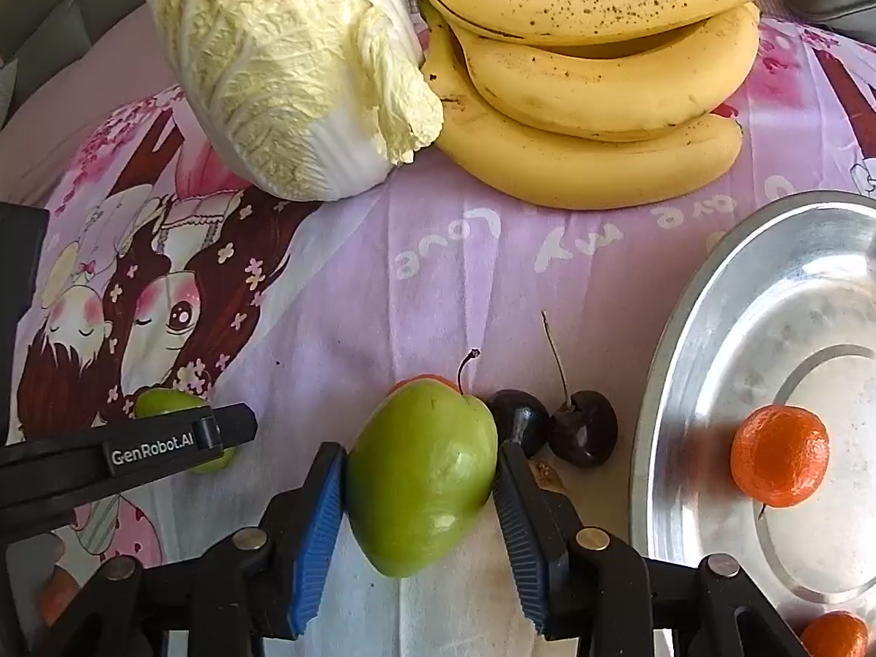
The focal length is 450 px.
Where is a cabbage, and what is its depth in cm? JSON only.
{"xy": [278, 9], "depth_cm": 11.5}
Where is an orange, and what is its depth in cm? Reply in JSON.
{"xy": [778, 445], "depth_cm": 10.9}
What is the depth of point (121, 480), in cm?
9.9
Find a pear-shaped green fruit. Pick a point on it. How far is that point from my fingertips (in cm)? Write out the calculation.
Where the fingertips would meet: at (418, 458), depth ~ 12.9 cm
Pear-shaped green fruit: at (420, 465), depth ~ 10.6 cm
Forward = object depth - fingertip depth = 10.6 - 12.9 = -2.3 cm
Right of the fingertips ~ 0.0 cm
Down from the fingertips ~ -0.5 cm
Total distance = sqrt(forward**2 + right**2 + down**2) = sqrt((-2.3)**2 + 0.0**2 + (-0.5)**2) = 2.4 cm
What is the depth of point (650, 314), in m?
0.173
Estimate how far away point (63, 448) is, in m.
0.086
